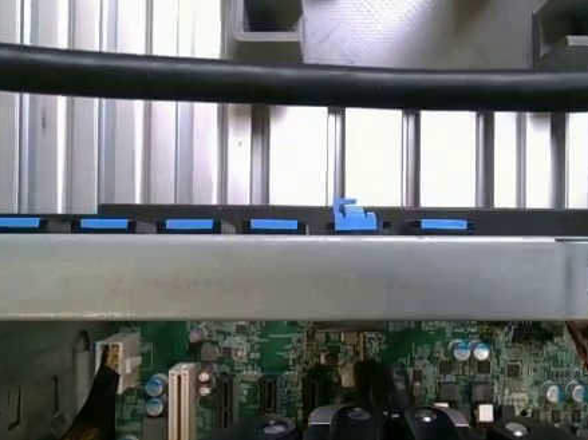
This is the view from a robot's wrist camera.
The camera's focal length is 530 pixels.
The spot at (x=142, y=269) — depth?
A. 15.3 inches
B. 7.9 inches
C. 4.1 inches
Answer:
C.
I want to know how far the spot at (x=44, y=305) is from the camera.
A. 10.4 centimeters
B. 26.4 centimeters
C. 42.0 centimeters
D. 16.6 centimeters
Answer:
A.
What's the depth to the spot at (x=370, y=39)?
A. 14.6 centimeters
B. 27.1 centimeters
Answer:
B.
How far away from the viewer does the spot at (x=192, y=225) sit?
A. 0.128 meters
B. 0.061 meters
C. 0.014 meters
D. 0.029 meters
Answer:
A.
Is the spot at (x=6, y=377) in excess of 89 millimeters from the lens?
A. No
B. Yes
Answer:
B.
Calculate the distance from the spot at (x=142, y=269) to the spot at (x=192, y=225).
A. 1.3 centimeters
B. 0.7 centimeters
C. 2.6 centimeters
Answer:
C.
